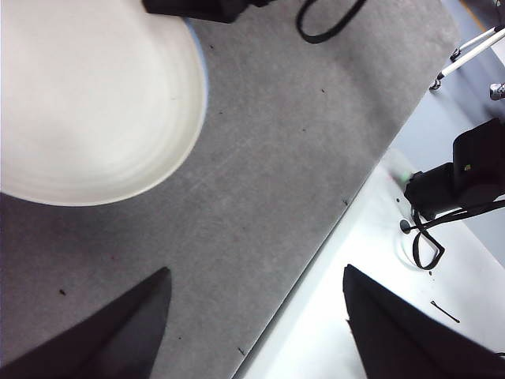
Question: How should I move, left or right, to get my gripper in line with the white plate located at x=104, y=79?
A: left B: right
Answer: A

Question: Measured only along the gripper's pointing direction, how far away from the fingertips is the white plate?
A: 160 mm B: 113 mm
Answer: A

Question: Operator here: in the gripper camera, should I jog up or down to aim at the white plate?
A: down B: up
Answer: B

